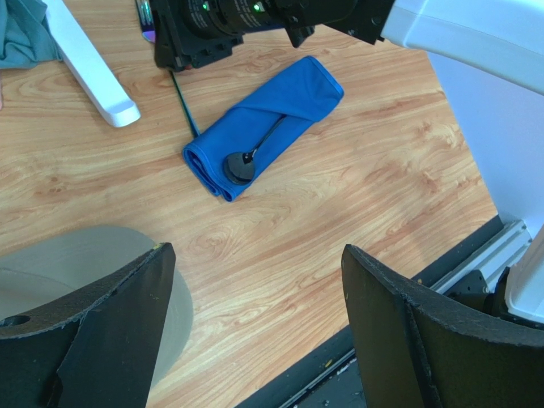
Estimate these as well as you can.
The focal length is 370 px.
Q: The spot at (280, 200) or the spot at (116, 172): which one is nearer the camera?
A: The spot at (116, 172)
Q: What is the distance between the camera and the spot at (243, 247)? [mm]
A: ~426 millimetres
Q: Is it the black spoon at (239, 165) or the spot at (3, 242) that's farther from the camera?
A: The black spoon at (239, 165)
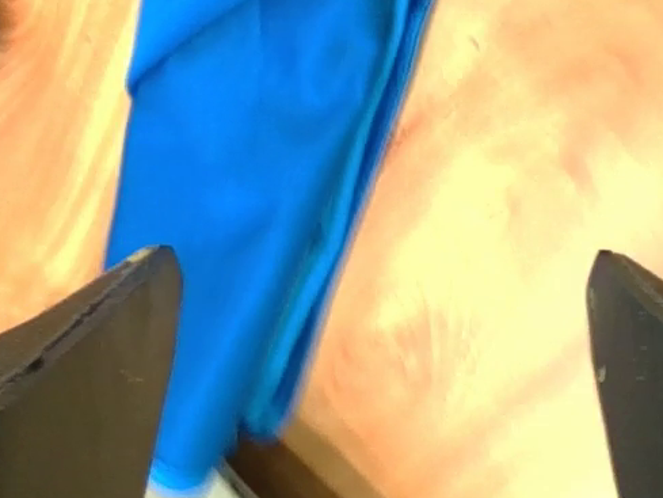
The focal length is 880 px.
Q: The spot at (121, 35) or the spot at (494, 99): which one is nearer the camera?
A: The spot at (494, 99)
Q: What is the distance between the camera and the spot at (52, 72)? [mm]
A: ~326 millimetres
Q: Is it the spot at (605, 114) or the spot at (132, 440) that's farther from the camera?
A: The spot at (605, 114)
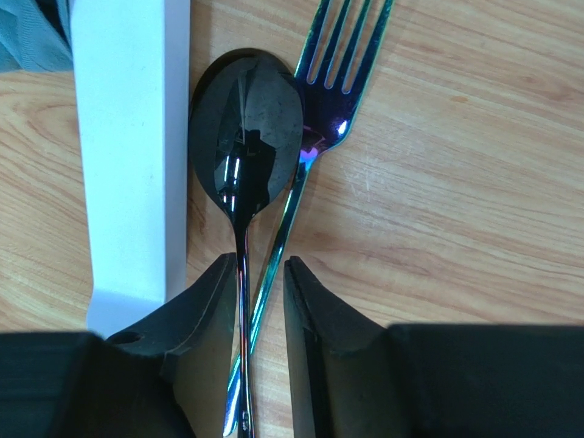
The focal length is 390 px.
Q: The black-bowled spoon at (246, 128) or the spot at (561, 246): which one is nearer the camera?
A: The black-bowled spoon at (246, 128)
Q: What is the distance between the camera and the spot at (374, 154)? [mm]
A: ~142 millimetres
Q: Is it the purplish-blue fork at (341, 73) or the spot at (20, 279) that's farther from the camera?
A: The spot at (20, 279)
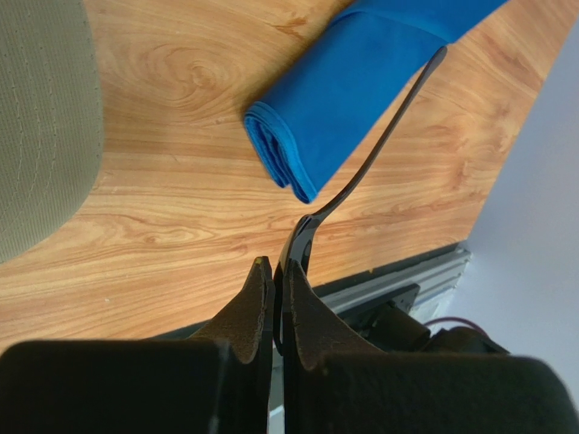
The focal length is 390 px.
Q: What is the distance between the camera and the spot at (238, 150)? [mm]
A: ~234 millimetres
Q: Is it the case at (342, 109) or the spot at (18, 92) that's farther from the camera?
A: The case at (342, 109)
